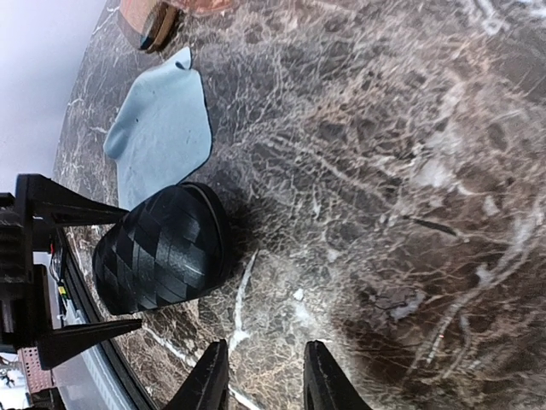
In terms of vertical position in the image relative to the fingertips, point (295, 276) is further up.
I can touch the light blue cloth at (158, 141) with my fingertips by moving 84 mm to the left, 40 mm up and 152 mm forward.
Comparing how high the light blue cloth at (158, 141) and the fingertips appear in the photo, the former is higher.
